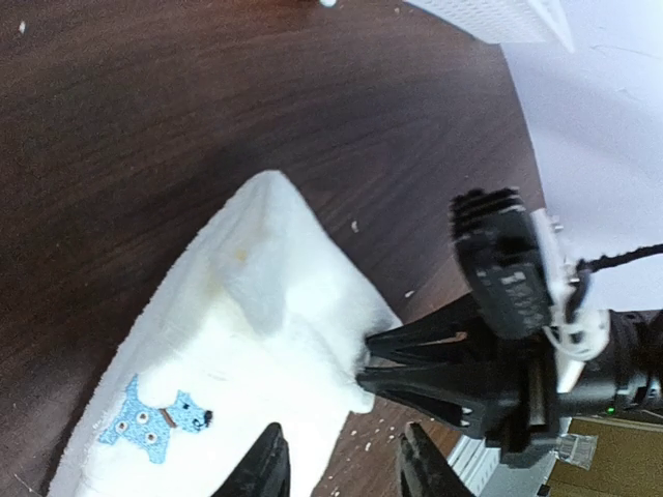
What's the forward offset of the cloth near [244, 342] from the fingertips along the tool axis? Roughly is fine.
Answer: The gripper's remaining advance to be level with the cloth near [244, 342] is 0.05 m.
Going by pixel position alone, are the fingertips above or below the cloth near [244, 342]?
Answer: In the 2D image, the fingertips are below the cloth near [244, 342].
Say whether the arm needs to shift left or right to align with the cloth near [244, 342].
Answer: Relative to my fingers, the cloth near [244, 342] is on my left.
